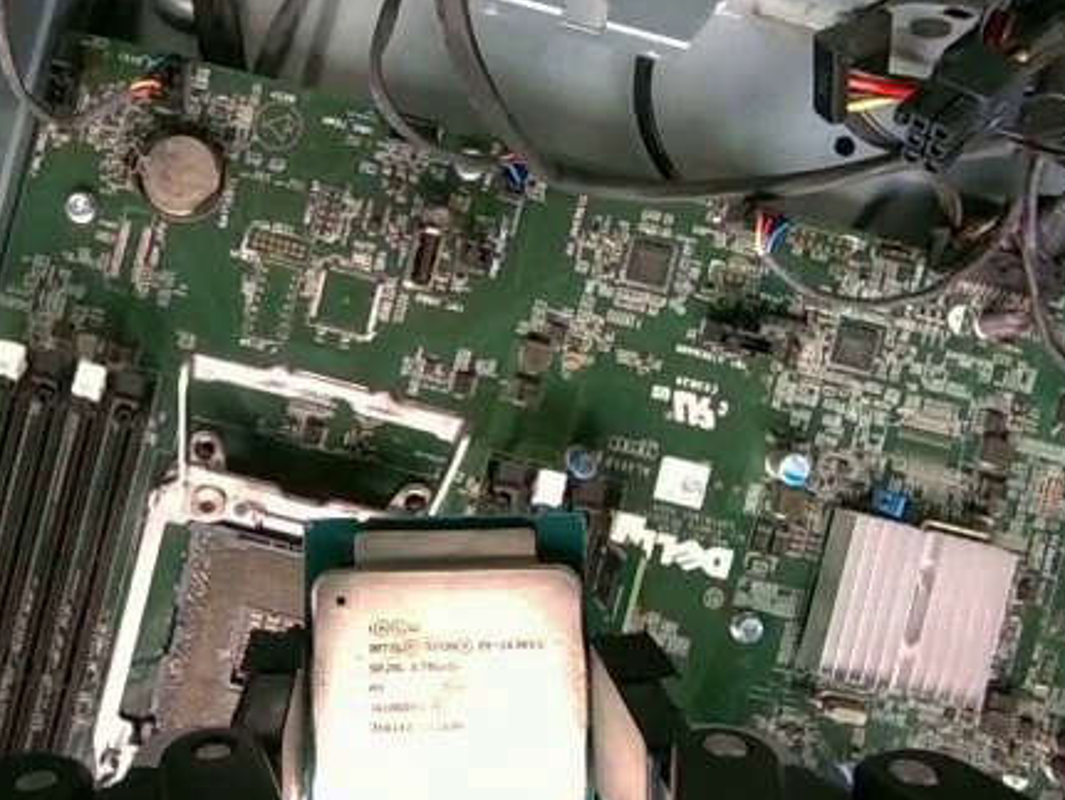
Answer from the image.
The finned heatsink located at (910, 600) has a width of 4.7 centimetres.
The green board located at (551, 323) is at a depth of 25.4 centimetres.
